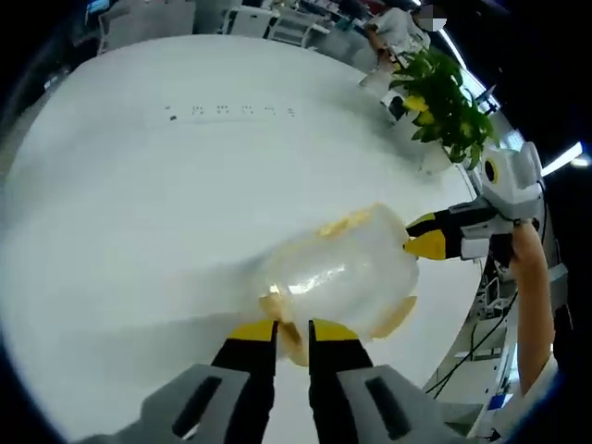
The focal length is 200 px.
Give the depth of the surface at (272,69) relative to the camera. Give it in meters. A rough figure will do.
In camera coordinates, the surface at (272,69) has a depth of 0.38 meters.
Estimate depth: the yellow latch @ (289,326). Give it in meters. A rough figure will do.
In camera coordinates, the yellow latch @ (289,326) has a depth of 0.11 meters.
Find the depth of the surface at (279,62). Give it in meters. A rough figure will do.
The surface at (279,62) sits 0.42 meters from the camera.
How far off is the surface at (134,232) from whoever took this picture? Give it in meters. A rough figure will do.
By my estimate, the surface at (134,232) is 0.15 meters from the camera.
